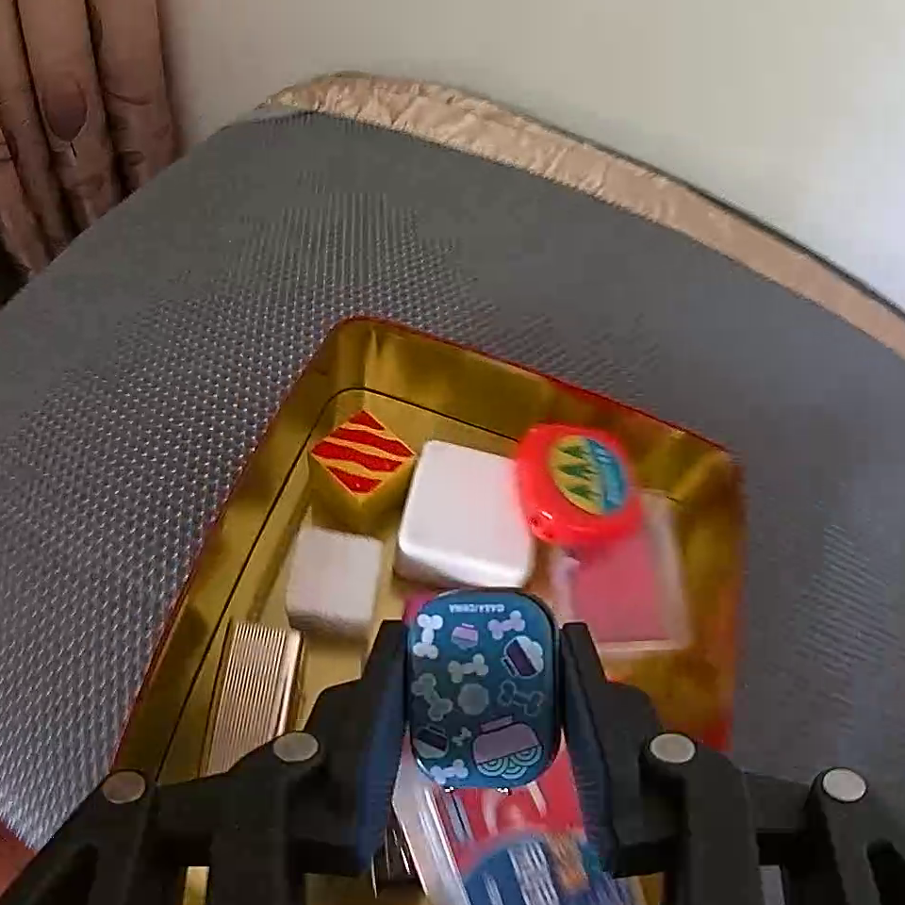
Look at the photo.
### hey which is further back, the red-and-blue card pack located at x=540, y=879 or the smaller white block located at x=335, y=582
the smaller white block

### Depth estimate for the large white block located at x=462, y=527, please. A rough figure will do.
21 centimeters

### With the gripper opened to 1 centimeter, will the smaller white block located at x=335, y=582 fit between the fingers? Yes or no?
no

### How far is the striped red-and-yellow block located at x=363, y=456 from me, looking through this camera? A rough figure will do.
21 centimeters

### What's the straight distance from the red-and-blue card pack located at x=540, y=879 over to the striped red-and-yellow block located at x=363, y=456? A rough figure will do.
16 centimeters

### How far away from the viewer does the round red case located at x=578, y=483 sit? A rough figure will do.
21 centimeters

